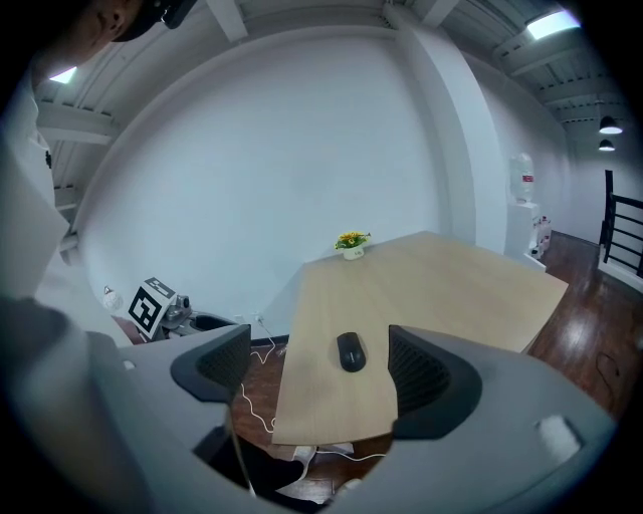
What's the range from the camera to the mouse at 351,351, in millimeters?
318
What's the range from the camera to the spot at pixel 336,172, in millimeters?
947
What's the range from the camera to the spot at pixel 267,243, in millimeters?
1069
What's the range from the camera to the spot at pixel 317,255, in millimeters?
1106
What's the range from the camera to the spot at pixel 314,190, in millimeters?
977
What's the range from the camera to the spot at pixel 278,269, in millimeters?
1130
